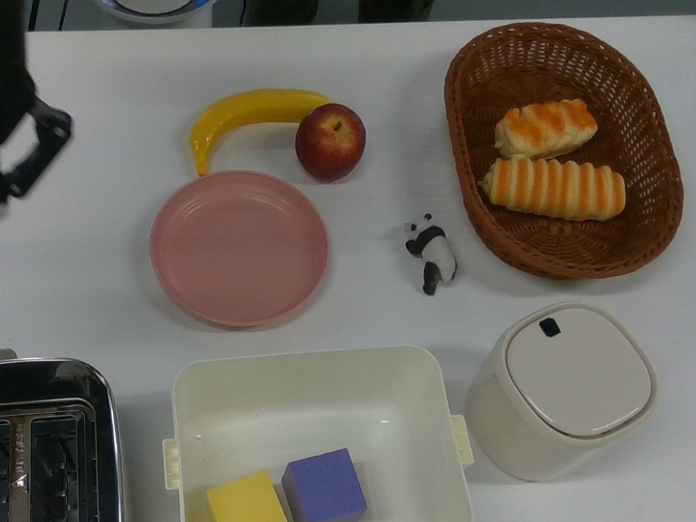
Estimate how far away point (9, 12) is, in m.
0.483
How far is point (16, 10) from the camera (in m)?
0.488
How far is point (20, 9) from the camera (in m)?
0.490
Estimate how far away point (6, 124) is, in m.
0.527
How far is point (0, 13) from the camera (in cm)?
47.7
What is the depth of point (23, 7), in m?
0.498
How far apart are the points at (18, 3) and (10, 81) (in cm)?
4.7
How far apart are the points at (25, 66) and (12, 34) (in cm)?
2.6
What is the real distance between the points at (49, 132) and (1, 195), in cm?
5.6
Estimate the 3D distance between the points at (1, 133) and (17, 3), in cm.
8.0
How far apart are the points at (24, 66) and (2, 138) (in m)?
0.047
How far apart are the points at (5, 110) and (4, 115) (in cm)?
0.3
